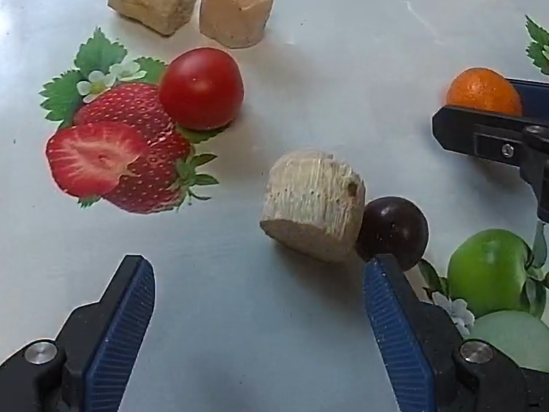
Were the wrist camera rolled upside down about its lens axis, would the red tomato located at (x=201, y=88) show up to the left or right of the dark plum? Answer: Right.
Suppose the dark plum moved straight down the image without any sideways drift. Would it end up in the left half of the frame? Answer: No.
Reading the image from its top edge downward, does the dark plum come after the red tomato located at (x=201, y=88)? Answer: Yes.
